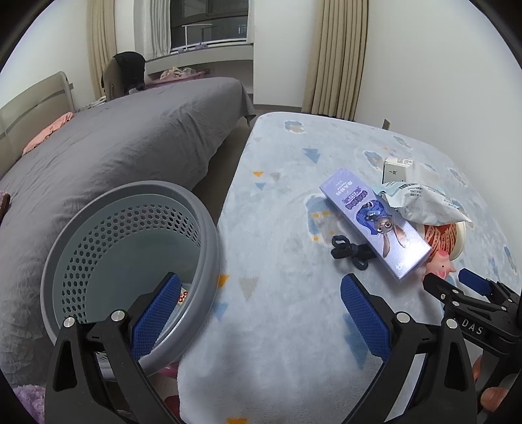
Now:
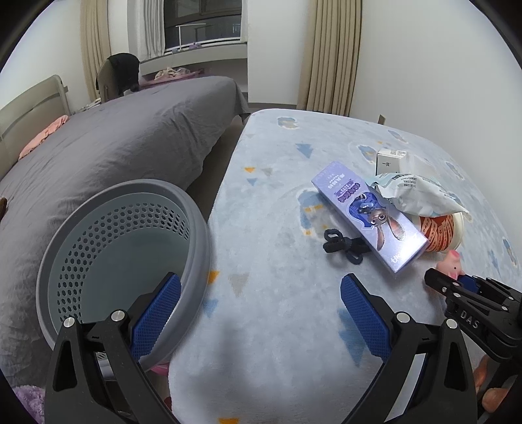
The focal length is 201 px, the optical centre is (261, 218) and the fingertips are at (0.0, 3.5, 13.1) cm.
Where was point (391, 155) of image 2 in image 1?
[398, 163]
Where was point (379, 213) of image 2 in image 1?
[385, 221]
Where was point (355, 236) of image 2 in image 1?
[361, 242]
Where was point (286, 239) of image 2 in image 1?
[295, 244]
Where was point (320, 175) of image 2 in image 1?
[328, 182]
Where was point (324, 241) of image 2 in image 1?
[332, 247]
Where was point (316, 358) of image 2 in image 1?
[322, 360]
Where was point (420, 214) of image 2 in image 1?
[424, 223]
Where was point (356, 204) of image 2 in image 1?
[363, 211]
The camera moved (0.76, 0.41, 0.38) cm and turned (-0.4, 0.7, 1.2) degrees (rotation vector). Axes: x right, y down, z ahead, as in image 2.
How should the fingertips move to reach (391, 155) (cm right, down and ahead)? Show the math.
Same point in image 1: (398, 163)
Lens distortion: too large to triangulate
Estimated depth ~ 19.0 cm
Right of the camera ~ 15.3 cm
Down from the camera ~ -7.4 cm
Offset = (right, down, depth) - fingertips = (15.3, -7.4, 19.0) - (0.0, 3.5, 13.1) = (15.3, -10.9, 5.9) cm
Between the fingers? no
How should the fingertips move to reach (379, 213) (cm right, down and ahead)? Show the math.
Same point in image 1: (385, 221)
Lens distortion: too large to triangulate
Estimated depth ~ 16.7 cm
Right of the camera ~ 11.2 cm
Down from the camera ~ -0.5 cm
Offset = (right, down, depth) - fingertips = (11.2, -0.5, 16.7) - (0.0, 3.5, 13.1) = (11.2, -4.0, 3.6) cm
Between the fingers? no
